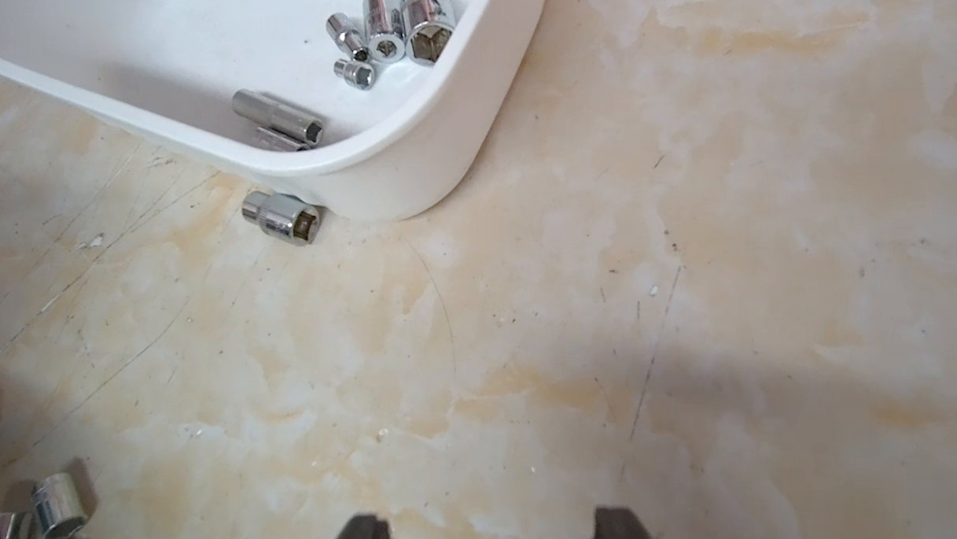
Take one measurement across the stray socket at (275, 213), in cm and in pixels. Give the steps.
Physical span ≈ 3.3 cm
Opposite edges: (243, 201), (318, 229)
Span in pixels = √((318 - 243)² + (229 - 201)²) = 80 px
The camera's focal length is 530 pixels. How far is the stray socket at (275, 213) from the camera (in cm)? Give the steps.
Distance from the camera = focal length · physical span / span in pixels = 530 · 3.3 / 80 = 21.9 cm
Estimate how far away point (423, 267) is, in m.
0.208
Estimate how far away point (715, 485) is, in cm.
16.0
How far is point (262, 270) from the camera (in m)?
0.226
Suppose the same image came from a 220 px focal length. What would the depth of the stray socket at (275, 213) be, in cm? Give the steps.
Distance from the camera = focal length · physical span / span in pixels = 220 · 3.3 / 80 = 9.1 cm
